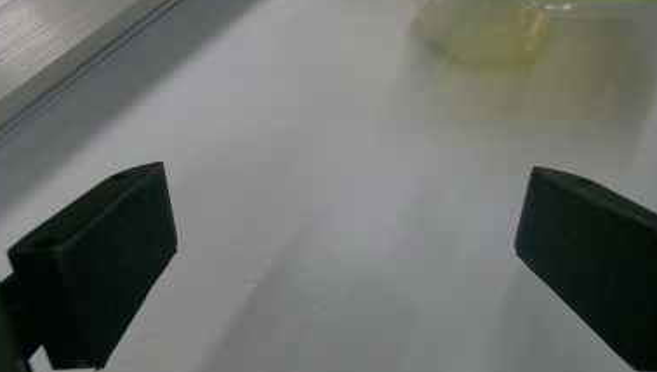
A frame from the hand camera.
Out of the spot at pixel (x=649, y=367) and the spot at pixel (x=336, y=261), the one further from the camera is the spot at pixel (x=336, y=261).
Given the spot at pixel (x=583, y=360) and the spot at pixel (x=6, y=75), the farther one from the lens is the spot at pixel (x=6, y=75).
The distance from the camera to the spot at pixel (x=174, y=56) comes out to 19.7 cm.
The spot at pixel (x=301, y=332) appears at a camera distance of 12.4 cm.
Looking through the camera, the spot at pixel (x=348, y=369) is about 11.8 cm away.
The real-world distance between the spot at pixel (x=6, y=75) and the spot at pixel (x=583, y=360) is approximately 26.3 cm.
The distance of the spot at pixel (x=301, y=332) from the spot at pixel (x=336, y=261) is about 2.7 cm.
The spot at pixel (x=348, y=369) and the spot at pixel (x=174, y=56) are 17.3 cm apart.
